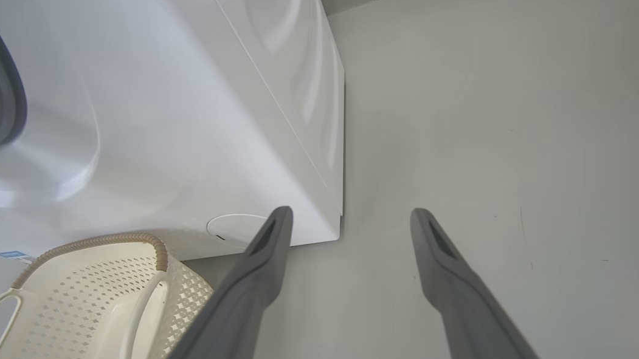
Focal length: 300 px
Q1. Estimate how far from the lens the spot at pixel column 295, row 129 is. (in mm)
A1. Approximately 326 mm.

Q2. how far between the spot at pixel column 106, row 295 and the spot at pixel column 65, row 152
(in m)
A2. About 0.315 m, straight-line.

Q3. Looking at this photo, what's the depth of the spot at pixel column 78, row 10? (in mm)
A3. I'd estimate 169 mm.

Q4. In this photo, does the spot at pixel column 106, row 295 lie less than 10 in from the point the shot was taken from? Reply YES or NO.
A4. NO.

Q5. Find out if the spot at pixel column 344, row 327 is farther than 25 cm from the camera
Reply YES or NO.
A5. YES.

